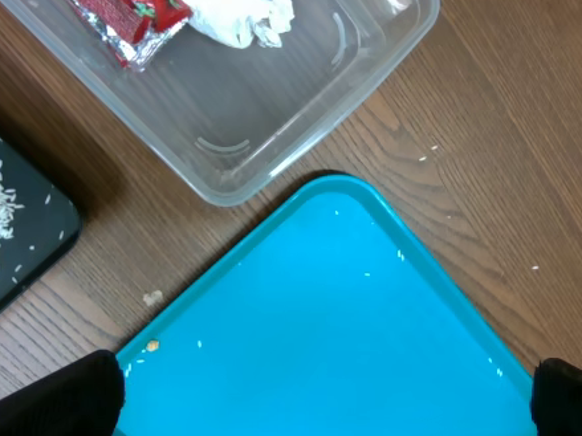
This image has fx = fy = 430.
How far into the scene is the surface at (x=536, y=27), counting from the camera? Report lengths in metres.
0.366 metres.
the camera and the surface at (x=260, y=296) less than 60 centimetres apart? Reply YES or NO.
YES.
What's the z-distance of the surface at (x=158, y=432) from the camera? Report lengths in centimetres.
36.1 centimetres.
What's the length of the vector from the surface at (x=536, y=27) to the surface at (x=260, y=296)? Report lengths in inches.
13.3 inches.
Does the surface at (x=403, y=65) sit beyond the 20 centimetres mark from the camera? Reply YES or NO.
YES.
